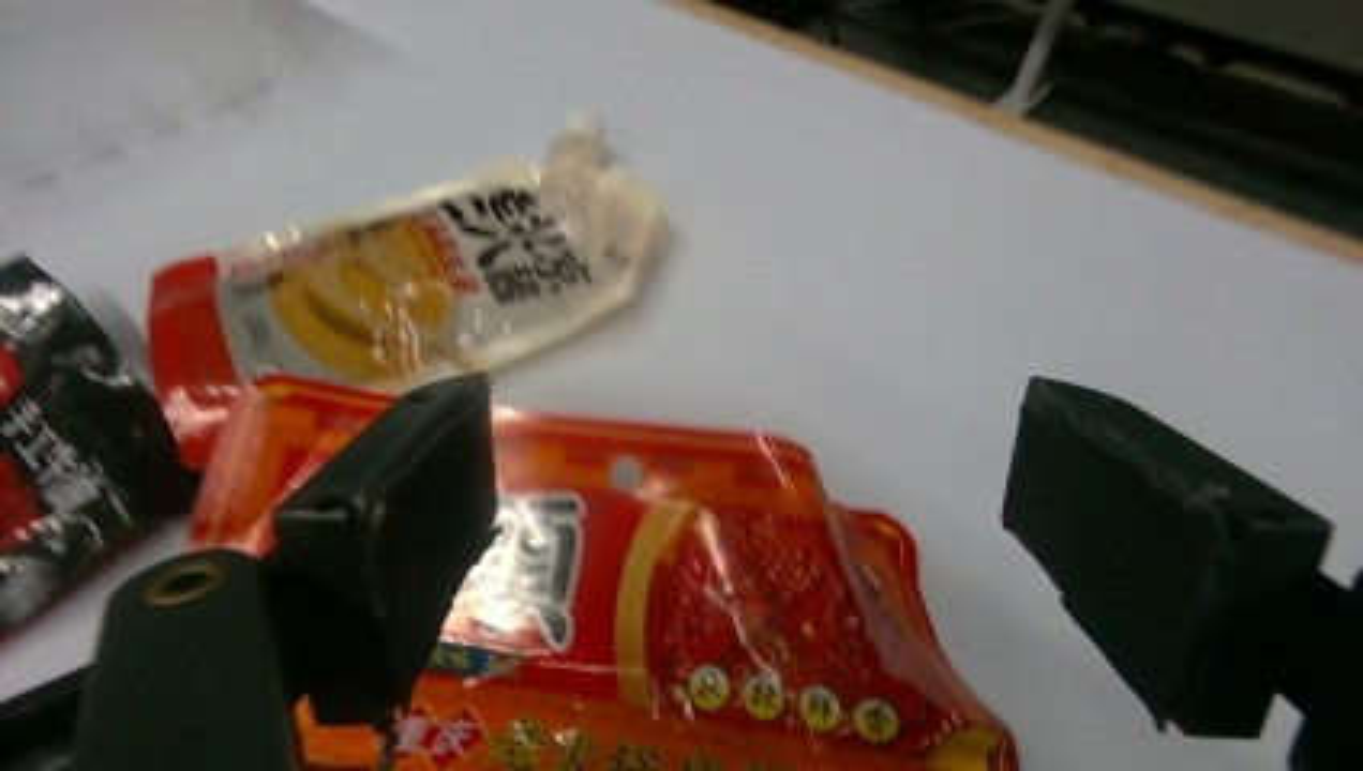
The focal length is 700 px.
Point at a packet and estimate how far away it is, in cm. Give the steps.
Location: (400, 297)
Endpoints: (158, 380), (653, 199)
Span in the image = √((653 − 158)² + (380 − 199)²) = 527 px
Physical span ≈ 15.8 cm
Depth = focal length × physical span ÷ span in the image = 700 × 15.8 ÷ 527 = 21.0 cm
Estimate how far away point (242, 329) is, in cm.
19.9
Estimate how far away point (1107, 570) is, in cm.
7.8
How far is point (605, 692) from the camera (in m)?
0.14
